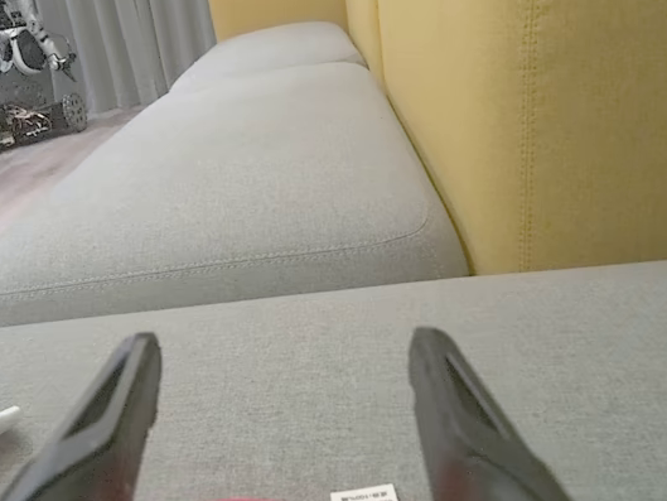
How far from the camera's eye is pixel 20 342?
1.371 ft

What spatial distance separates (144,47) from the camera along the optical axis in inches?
140.04

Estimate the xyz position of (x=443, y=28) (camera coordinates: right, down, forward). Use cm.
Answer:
(11.5, -23.6, 69.9)

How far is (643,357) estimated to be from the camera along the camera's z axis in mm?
313

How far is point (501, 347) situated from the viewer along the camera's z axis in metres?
0.333

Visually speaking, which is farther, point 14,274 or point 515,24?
point 14,274

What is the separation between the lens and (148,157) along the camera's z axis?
87.5cm

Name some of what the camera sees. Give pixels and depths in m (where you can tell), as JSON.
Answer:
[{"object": "white label", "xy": [363, 496]}, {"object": "yellow backrest", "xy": [641, 24], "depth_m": 0.471}]

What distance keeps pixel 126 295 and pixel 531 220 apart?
38.1cm

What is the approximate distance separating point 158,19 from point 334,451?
3.650m

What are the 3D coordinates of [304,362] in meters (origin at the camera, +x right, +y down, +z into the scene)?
(-0.016, 0.062, 0.336)

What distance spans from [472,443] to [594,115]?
1.543ft

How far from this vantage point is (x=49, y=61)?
10.373 ft

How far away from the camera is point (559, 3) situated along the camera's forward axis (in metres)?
0.475

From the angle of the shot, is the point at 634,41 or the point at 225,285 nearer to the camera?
the point at 634,41

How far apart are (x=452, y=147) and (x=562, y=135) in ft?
0.636

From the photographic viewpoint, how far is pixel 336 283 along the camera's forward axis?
595mm

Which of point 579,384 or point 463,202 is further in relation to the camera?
point 463,202
